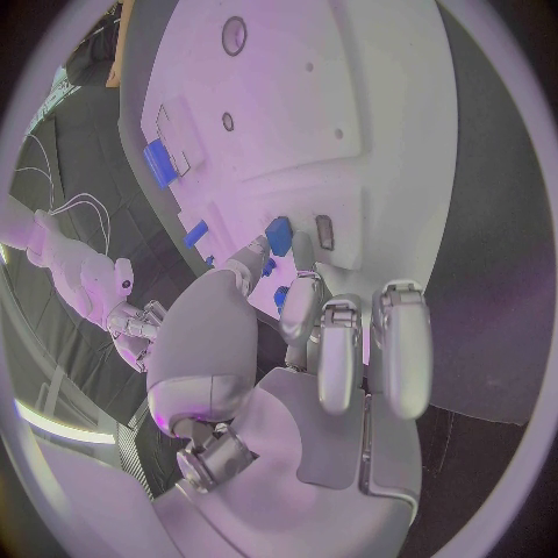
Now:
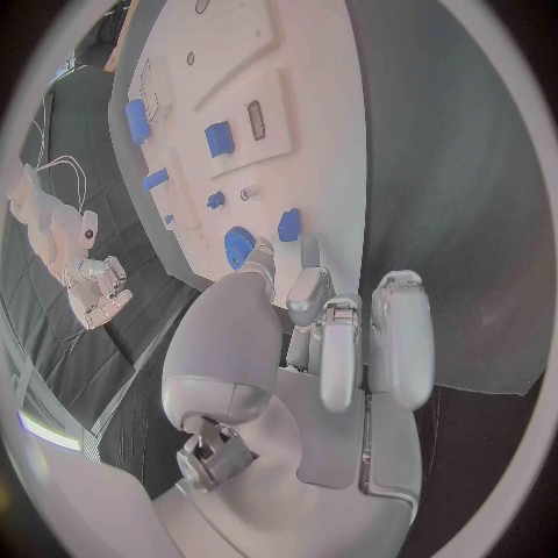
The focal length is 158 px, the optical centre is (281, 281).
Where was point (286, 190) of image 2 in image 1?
[345, 283]
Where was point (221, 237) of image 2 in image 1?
[269, 285]
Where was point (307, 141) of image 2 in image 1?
[375, 260]
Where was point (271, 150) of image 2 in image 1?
[338, 261]
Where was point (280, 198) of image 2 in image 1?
[338, 285]
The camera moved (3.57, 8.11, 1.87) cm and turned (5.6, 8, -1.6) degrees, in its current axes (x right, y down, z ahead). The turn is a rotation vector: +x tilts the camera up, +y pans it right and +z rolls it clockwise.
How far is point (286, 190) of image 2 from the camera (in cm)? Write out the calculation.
In image 1: (345, 283)
Lens distortion: too large to triangulate
Estimated depth ≈ 13.0 cm
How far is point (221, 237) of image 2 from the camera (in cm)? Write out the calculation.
In image 1: (269, 285)
Lens distortion: too large to triangulate
Estimated depth ≈ 22.6 cm
